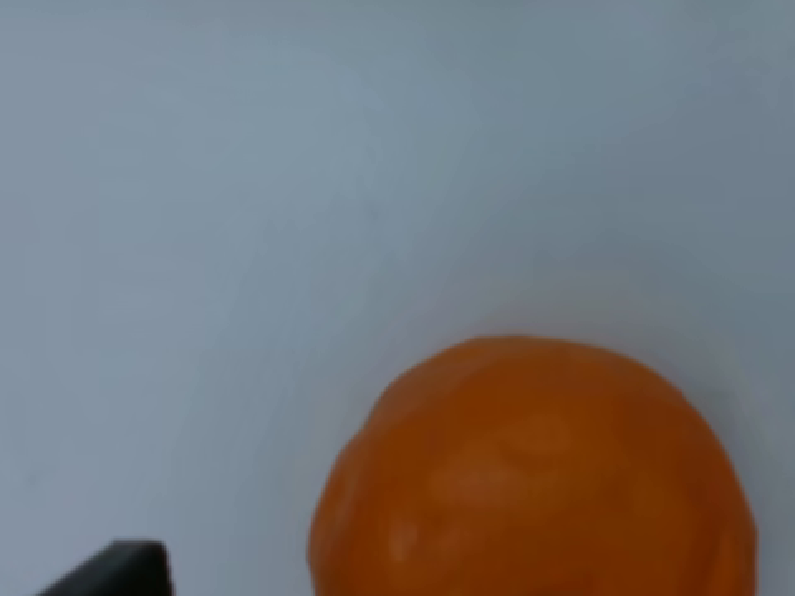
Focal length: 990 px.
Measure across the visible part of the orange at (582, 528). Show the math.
True size ~ 6.9 cm
Edge pixels: (312, 528), (754, 528)
Size in pixels = 754 - 312 = 442 px
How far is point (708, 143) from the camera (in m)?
0.190
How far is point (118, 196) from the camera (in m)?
0.189
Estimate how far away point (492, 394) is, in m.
0.143
